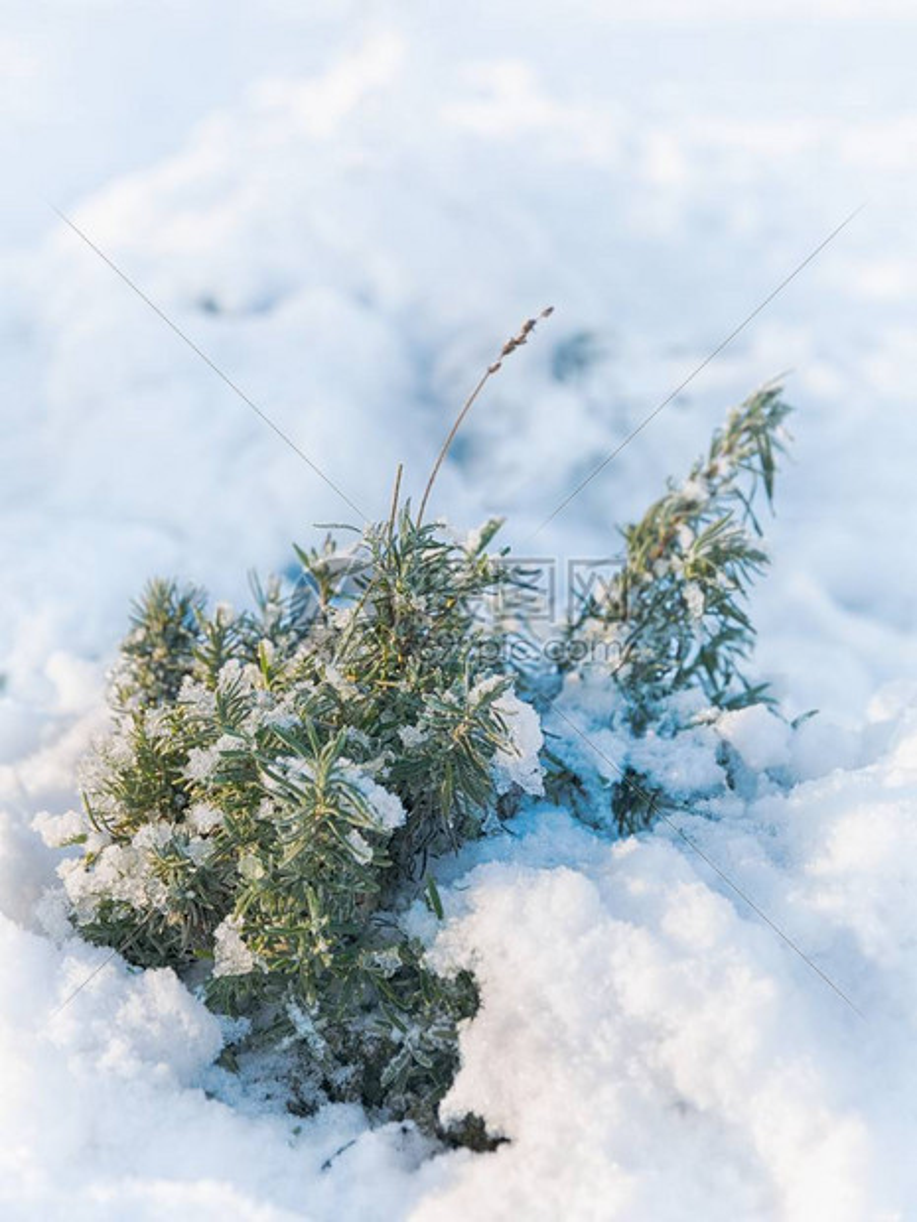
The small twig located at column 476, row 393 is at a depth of 77.0 centimetres.
